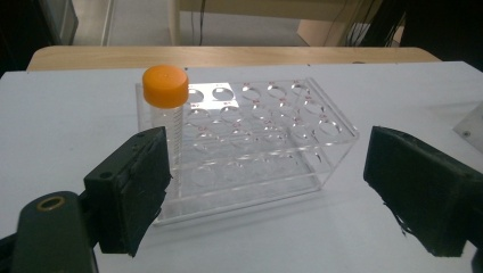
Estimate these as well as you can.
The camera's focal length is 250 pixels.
Measured side to side, is the orange cap larger than 1.7 in?

no

